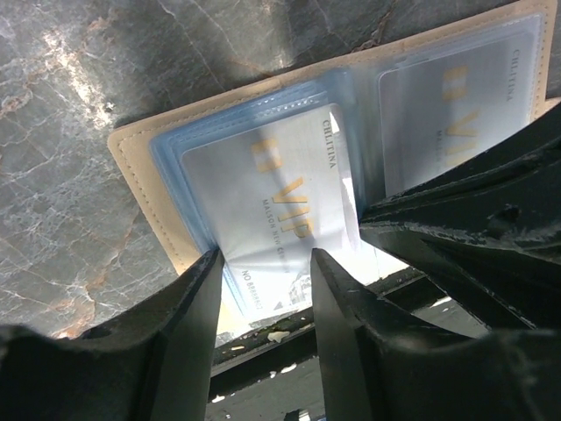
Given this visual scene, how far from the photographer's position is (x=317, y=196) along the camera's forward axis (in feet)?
0.48

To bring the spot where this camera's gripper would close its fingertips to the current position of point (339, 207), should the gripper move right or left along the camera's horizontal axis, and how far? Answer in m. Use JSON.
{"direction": "right", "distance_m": 0.029}

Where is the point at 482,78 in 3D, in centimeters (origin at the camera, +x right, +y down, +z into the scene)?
(7.4, -4.8, 14.0)

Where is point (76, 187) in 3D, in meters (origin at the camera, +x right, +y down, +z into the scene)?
(-0.070, -0.008, 0.129)

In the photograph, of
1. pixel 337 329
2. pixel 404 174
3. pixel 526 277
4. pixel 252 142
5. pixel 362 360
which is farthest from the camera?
pixel 404 174

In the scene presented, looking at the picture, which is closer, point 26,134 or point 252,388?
point 26,134

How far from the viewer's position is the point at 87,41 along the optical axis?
109 mm

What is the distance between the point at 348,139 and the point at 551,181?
0.235 ft

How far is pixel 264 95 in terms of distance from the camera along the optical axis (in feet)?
0.42

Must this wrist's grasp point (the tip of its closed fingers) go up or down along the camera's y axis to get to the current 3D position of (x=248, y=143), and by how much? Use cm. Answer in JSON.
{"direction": "up", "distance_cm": 4.2}

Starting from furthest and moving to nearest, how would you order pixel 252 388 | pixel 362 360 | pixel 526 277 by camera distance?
1. pixel 252 388
2. pixel 526 277
3. pixel 362 360

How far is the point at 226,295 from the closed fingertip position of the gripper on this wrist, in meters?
0.03

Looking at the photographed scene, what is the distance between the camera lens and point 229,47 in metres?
0.12

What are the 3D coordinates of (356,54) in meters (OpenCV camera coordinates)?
(0.025, -0.052, 0.128)

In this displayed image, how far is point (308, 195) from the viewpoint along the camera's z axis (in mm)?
144

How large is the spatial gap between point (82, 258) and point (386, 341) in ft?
0.40

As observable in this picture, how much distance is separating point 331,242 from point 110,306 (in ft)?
0.32

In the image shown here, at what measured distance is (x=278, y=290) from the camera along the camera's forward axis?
16.6 cm

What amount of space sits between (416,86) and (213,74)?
0.07 m

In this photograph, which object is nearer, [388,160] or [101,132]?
[101,132]

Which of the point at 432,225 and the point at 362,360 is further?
the point at 432,225

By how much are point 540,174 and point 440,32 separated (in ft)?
0.24

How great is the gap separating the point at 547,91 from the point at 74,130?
0.18 metres

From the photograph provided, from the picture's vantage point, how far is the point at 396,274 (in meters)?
0.19

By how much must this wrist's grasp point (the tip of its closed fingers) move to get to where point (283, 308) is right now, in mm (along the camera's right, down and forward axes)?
(7, 26, 25)

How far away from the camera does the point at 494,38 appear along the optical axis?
0.444 feet

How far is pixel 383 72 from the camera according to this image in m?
0.13
